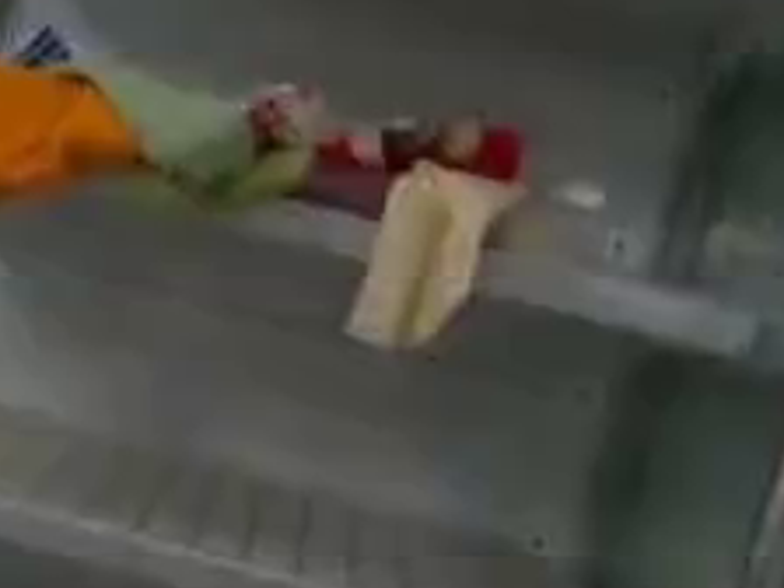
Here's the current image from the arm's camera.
The cloth @ (446, 204) measures 95 mm across.
Measured from the camera, the cloth @ (446, 204) is 1096 mm away.
